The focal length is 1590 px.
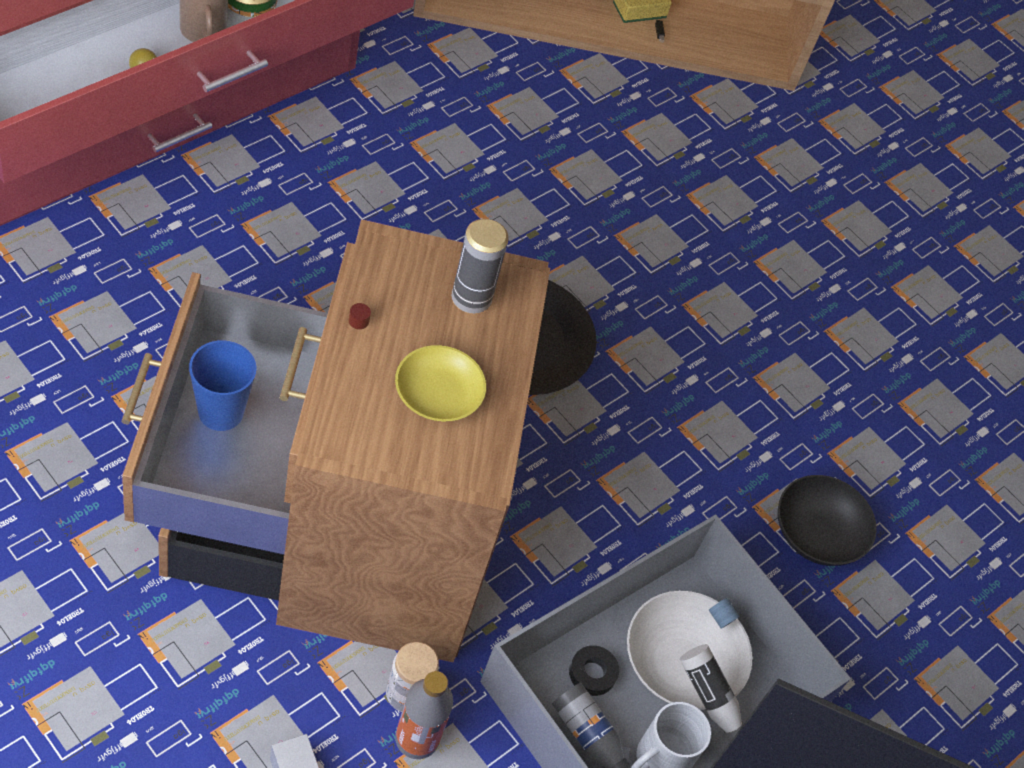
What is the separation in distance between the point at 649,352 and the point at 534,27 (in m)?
0.735

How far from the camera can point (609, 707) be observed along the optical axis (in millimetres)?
2247

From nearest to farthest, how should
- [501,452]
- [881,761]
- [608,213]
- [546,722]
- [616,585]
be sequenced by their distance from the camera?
[881,761] → [501,452] → [546,722] → [616,585] → [608,213]

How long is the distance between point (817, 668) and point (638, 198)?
0.936 metres

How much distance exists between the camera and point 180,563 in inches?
86.10

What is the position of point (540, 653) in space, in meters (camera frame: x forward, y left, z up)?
(2.275, -0.041, -0.384)

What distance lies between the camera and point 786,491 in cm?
245.8

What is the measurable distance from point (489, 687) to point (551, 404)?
504mm

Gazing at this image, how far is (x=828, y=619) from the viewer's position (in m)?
2.393

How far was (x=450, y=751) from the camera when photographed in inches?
85.54

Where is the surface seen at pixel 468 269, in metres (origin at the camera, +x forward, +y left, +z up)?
(1.982, 0.054, 0.142)

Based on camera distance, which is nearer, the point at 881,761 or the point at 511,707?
the point at 881,761

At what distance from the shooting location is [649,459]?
249.9 cm

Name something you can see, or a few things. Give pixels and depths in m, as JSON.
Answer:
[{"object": "cup", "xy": [222, 376], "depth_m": 2.210}, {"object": "bowl", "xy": [440, 383], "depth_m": 1.978}]

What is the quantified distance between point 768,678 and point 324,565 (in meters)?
0.690

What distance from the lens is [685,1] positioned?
3.093m

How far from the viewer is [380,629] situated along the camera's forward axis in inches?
86.50
